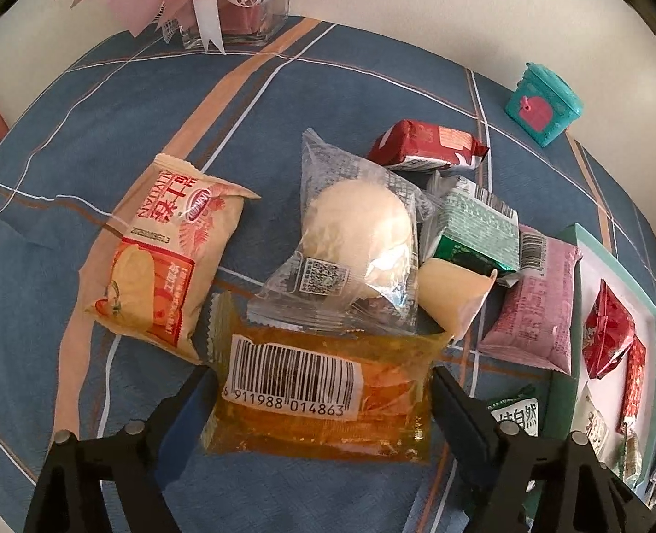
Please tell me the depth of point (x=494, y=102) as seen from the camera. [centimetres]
Approximately 26.0 cm
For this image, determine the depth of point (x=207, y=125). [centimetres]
Approximately 17.8 cm
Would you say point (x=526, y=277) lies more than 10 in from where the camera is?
No
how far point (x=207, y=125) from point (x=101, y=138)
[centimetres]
Approximately 10.5 cm
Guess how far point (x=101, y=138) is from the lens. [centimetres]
Approximately 16.6 cm
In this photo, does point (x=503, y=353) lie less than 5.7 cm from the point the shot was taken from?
No
